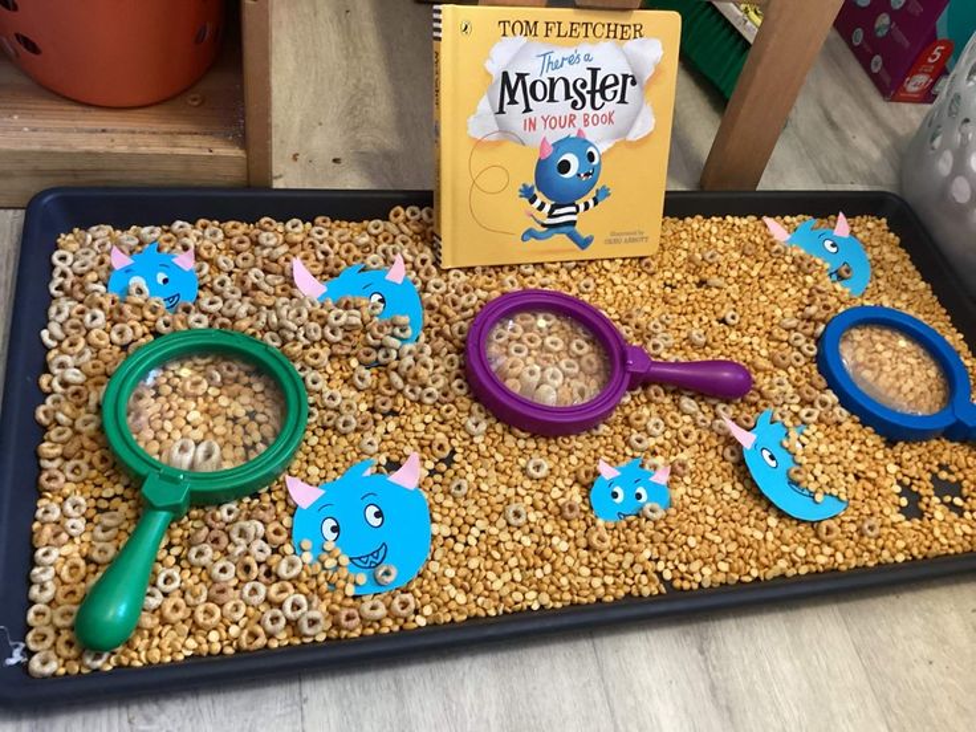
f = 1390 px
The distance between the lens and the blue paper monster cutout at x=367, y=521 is 826mm.
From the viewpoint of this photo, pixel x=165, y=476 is 788mm away.
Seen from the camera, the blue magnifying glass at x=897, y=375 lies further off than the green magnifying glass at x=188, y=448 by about 126mm.
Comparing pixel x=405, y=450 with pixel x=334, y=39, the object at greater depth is pixel x=334, y=39.
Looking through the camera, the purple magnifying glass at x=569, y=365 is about 897mm away.
